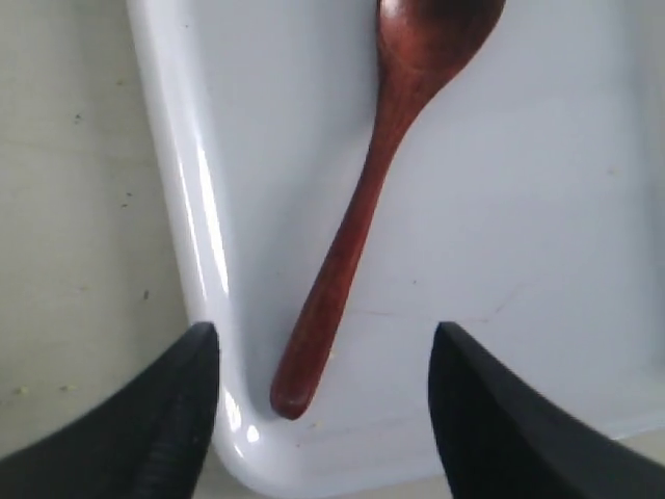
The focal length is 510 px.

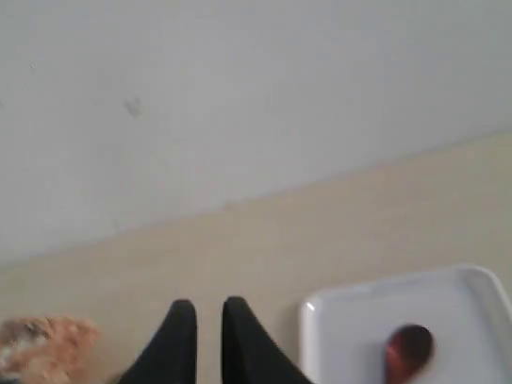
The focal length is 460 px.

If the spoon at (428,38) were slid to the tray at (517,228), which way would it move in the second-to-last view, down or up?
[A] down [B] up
[A]
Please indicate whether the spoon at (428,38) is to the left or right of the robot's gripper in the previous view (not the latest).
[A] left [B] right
[B]
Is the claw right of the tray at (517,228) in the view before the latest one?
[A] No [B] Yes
[A]
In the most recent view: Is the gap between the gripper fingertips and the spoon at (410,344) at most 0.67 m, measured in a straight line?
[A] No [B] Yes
[B]
